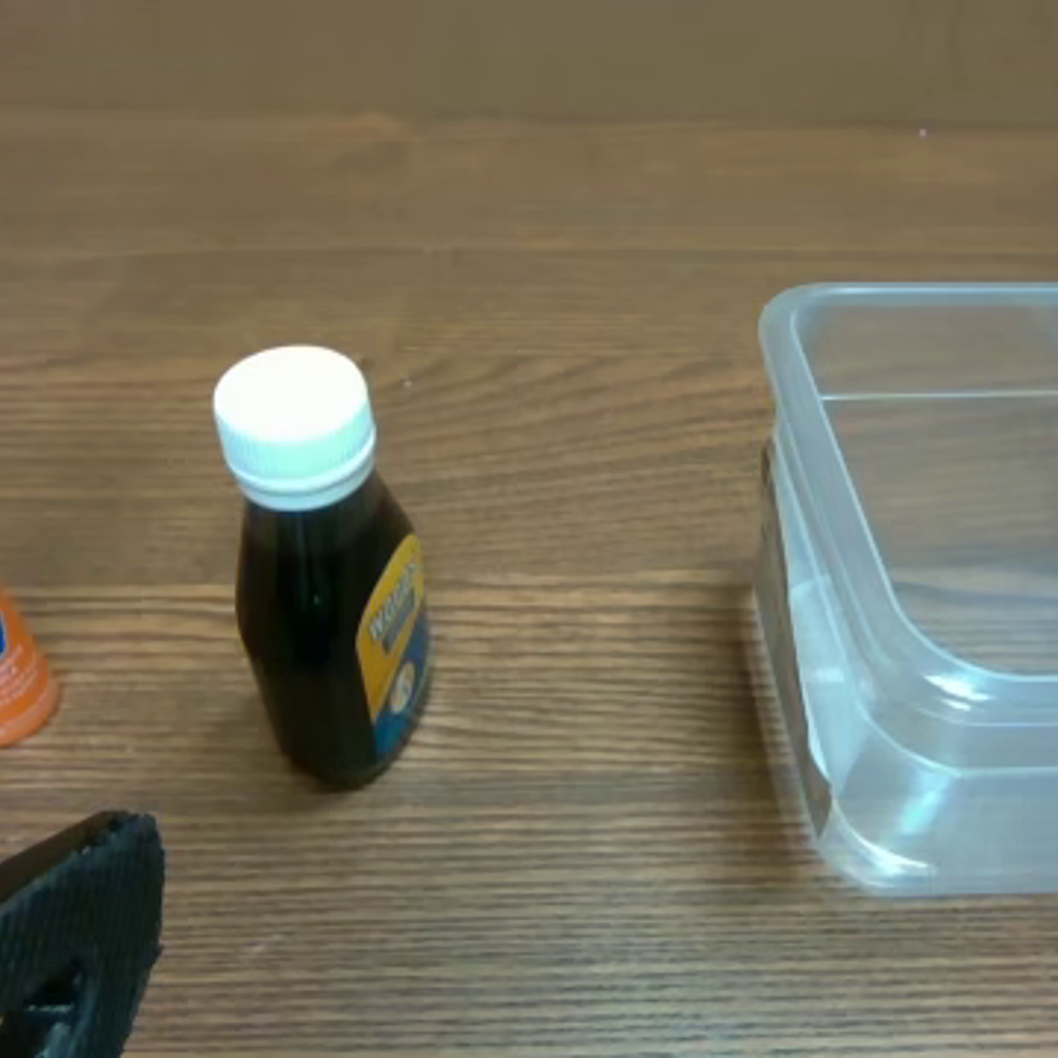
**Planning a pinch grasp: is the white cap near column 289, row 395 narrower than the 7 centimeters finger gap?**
yes

